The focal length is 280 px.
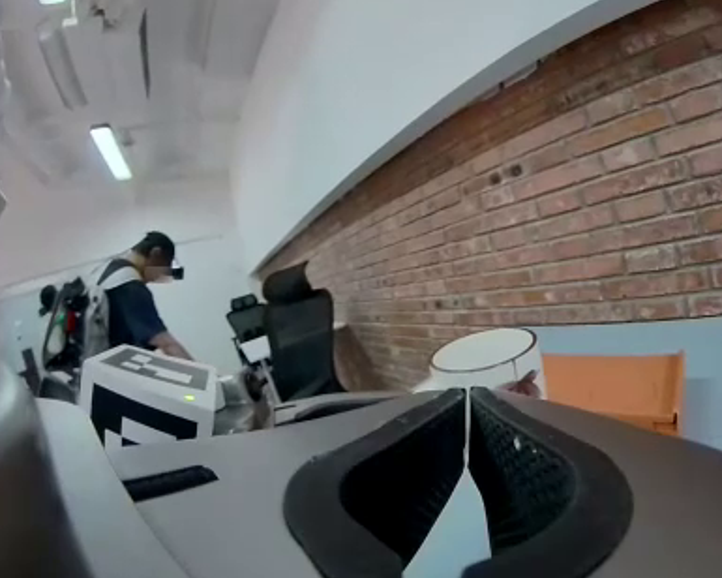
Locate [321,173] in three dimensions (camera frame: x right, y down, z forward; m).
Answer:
(-0.208, -0.538, 1.329)

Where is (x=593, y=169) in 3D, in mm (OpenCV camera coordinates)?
(485, -257, 432)

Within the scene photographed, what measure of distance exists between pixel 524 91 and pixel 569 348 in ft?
2.104

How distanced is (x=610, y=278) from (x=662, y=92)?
0.427 metres

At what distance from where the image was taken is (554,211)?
54.8 cm

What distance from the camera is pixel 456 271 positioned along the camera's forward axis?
2.973 feet

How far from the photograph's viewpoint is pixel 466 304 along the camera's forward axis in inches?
35.91

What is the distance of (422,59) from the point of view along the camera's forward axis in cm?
61.1

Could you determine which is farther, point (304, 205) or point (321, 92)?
point (304, 205)

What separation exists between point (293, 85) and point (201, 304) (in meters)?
3.639

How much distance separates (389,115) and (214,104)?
315.5 cm

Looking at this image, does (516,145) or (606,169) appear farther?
(516,145)

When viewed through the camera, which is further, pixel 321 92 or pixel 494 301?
pixel 321 92

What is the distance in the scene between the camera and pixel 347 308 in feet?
5.950

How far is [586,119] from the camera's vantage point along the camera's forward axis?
0.409m

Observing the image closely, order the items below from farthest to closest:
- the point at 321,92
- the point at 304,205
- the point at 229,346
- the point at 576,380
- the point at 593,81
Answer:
the point at 229,346 > the point at 304,205 > the point at 321,92 > the point at 593,81 > the point at 576,380

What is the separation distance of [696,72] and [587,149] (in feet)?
0.942

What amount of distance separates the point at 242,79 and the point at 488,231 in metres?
3.152

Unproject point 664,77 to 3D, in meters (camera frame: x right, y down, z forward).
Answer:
(0.538, -0.404, 0.234)

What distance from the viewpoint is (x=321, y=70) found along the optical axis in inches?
44.52

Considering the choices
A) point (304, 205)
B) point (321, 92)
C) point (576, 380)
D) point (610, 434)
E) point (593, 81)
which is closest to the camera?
point (610, 434)

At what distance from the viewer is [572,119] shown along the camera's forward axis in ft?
1.426

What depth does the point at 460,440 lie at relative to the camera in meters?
0.100
